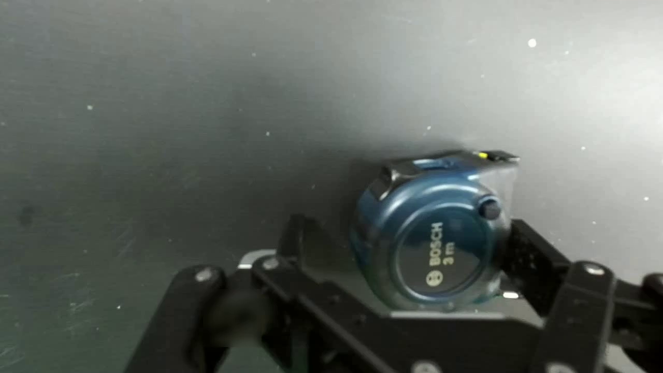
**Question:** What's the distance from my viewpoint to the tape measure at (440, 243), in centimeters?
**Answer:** 14 cm

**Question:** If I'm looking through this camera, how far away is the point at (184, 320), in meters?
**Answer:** 0.09 m

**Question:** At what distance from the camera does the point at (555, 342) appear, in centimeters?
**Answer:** 8 cm

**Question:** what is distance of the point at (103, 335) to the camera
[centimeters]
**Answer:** 18 cm

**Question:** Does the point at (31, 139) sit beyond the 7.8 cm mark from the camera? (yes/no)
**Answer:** Yes

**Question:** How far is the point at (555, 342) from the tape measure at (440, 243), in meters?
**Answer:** 0.07 m

